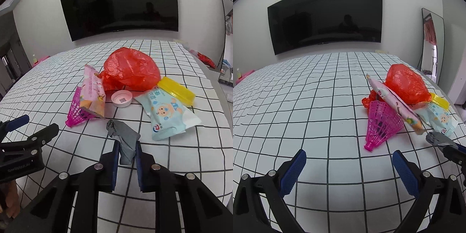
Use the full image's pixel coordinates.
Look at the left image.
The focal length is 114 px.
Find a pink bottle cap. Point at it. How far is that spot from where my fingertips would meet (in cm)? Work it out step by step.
Where the fingertips would meet: at (127, 150), depth ~ 12.9 cm
Pink bottle cap: at (121, 99), depth ~ 21.7 cm
Ahead = object depth - fingertip depth = 21.7 - 12.9 = 8.8 cm
Right of the fingertips ~ -1.0 cm
Down from the fingertips ~ -7.5 cm
Distance = sqrt(ahead**2 + right**2 + down**2) = sqrt(8.8**2 + (-1.0)**2 + (-7.5)**2) = 11.6 cm
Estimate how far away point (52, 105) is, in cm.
25.0
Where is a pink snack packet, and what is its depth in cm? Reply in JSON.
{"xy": [93, 91], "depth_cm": 16.5}
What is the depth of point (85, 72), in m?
0.181
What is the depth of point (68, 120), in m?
0.187
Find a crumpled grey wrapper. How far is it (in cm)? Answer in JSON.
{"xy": [124, 139], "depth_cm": 12.3}
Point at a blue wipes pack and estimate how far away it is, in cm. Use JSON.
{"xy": [168, 113], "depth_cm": 14.6}
